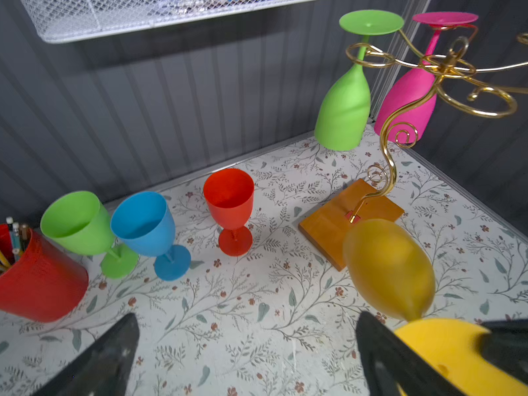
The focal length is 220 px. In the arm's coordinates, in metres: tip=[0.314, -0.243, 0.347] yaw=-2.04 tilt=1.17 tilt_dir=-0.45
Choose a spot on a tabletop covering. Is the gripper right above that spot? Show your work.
Tabletop covering: at (247, 327)
Spot straight below the gripper: (253, 381)
Gap right in the image ~ -0.008 m
Gap up in the image ~ 0.070 m
Image right, in the arm's axes = (cos(yaw), sin(yaw)) = (cos(-2.04), sin(-2.04)) = (-0.452, -0.892)
Image up, in the arm's axes = (-sin(yaw), cos(yaw)) = (0.892, -0.452)
Move = gap right * image right + gap up * image up = -0.008 * (-0.452, -0.892) + 0.070 * (0.892, -0.452) = (0.066, -0.025) m
Target = tip + move = (0.314, -0.243) + (0.066, -0.025) = (0.380, -0.268) m
Length of the move = sqrt(0.066**2 + (-0.025)**2) = 0.071 m
Lined up (within 0.02 m)? 0.071 >= 0.02, so no
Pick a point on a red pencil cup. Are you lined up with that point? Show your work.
Red pencil cup: at (40, 287)
Spot straight below the gripper: (253, 381)
Gap right in the image ~ -0.330 m
Gap up in the image ~ 0.109 m
Image right, in the arm's axes = (cos(yaw), sin(yaw)) = (cos(-2.04), sin(-2.04)) = (-0.452, -0.892)
Image up, in the arm's axes = (-sin(yaw), cos(yaw)) = (0.892, -0.452)
Move = gap right * image right + gap up * image up = -0.330 * (-0.452, -0.892) + 0.109 * (0.892, -0.452) = (0.246, 0.245) m
Target = tip + move = (0.314, -0.243) + (0.246, 0.245) = (0.560, 0.002) m
Length of the move = sqrt(0.246**2 + 0.245**2) = 0.347 m
Lined up (within 0.02 m)? 0.347 >= 0.02, so no
